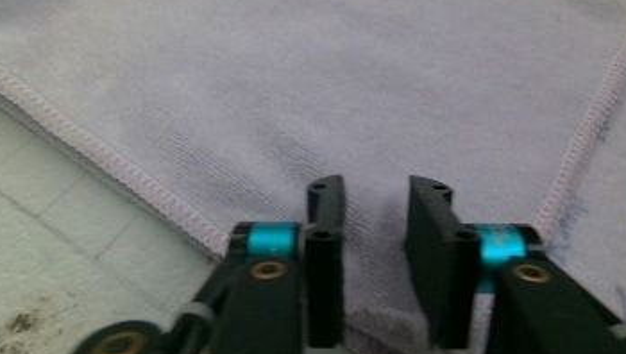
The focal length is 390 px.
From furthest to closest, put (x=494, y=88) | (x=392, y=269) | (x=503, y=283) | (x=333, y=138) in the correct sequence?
(x=494, y=88) > (x=333, y=138) > (x=392, y=269) > (x=503, y=283)

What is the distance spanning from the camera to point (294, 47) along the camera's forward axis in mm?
142

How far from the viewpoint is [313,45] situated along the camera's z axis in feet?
0.47

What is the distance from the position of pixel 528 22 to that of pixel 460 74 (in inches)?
2.07

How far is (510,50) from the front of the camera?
0.502ft

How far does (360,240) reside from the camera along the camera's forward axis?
9.7 centimetres

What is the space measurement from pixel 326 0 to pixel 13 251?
5.31 inches

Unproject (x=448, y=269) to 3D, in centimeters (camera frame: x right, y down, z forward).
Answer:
(2.5, 1.7, 7.1)

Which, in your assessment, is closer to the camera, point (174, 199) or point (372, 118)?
point (174, 199)

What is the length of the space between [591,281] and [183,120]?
0.387 feet

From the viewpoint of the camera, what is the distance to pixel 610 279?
0.10 m

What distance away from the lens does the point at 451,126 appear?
126mm

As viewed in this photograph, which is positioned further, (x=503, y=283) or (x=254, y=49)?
(x=254, y=49)

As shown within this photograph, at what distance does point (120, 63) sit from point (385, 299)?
111mm

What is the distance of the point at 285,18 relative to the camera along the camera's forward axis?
0.15 metres

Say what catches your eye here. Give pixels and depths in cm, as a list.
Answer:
- stitched hem (93,152): 12.3 cm

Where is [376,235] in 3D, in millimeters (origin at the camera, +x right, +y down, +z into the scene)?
(16, 15, 97)

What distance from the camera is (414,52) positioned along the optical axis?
0.481ft
